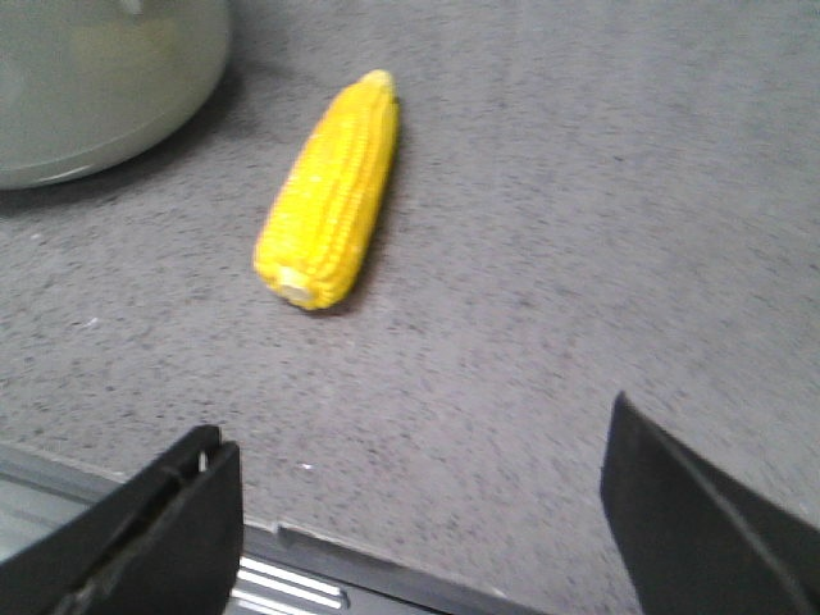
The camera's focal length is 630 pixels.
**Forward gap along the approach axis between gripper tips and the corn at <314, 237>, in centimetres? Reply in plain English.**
The corn at <314, 237> lies ahead of the gripper tips, along the gripper axis, by 19.7 cm.

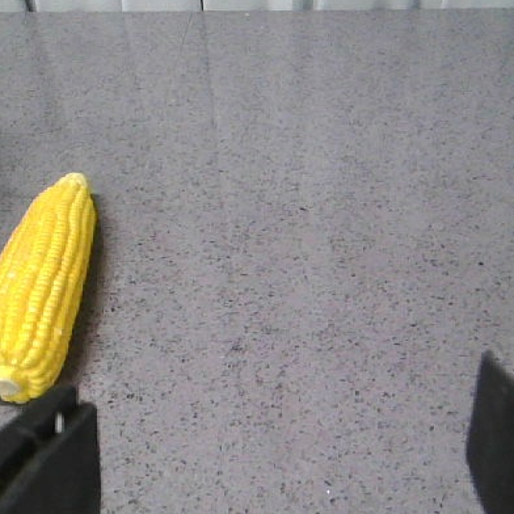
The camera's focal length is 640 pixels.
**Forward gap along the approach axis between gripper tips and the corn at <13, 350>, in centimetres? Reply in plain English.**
The corn at <13, 350> lies ahead of the gripper tips, along the gripper axis, by 18.2 cm.

